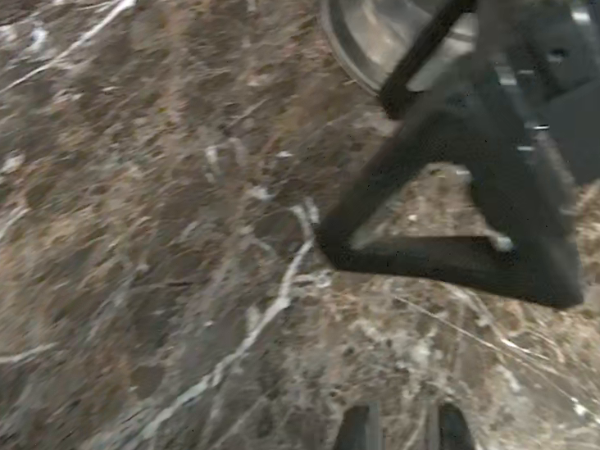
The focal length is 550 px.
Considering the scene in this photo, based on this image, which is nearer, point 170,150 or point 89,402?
point 89,402

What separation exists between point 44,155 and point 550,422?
34.7 centimetres

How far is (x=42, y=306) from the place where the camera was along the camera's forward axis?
356 millimetres

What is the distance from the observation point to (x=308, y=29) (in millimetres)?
427

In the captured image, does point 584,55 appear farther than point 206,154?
No

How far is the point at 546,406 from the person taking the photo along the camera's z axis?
29.4cm

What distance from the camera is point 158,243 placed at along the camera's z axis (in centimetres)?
36.3

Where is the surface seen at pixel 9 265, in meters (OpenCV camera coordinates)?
(-0.164, 0.017, 0.370)

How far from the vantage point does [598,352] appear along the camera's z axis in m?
0.300

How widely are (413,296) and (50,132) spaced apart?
266mm

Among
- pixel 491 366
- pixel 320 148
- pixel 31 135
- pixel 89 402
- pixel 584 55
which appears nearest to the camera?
pixel 584 55

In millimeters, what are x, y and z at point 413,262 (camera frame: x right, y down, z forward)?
(34, 10, 164)

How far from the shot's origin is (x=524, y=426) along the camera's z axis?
0.292m

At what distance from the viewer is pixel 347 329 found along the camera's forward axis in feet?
1.070

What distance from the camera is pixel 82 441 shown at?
1.059ft

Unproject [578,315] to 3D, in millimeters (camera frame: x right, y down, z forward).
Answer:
(162, 49, 309)

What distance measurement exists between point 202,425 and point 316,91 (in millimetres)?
210

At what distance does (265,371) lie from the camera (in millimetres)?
323

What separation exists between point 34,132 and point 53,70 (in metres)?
0.051

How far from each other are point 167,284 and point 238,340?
5.4cm

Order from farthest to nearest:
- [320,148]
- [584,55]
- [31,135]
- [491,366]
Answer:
[31,135]
[320,148]
[491,366]
[584,55]

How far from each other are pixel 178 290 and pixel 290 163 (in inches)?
3.87
